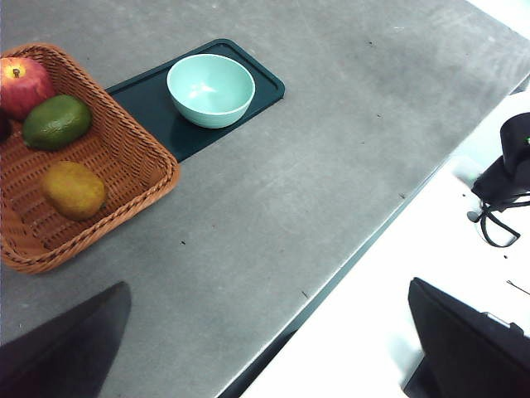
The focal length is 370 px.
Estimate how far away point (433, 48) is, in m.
0.768
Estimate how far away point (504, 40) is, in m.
0.836
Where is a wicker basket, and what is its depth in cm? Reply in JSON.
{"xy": [132, 178], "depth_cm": 47.5}
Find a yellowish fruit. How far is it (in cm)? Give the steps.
Location: (72, 189)
Opposite edges: (48, 171), (98, 210)
Size in pixels = √((98 - 48)² + (210 - 171)²) = 63 px
Actual size ≈ 6.6 cm
Depth = focal length · actual size / size in pixels = 370 · 6.6 / 63 = 38.8 cm
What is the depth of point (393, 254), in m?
0.494
